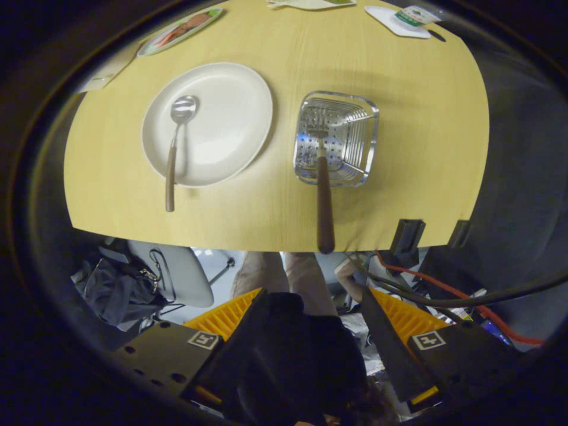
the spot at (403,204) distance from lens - 11.3 inches
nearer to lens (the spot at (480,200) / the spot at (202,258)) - the spot at (480,200)
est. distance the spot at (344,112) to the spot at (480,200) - 15.2 inches
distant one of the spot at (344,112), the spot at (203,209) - the spot at (203,209)
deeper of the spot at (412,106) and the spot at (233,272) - the spot at (233,272)
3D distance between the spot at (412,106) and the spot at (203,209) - 15.3 inches
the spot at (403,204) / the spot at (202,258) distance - 52.5 inches
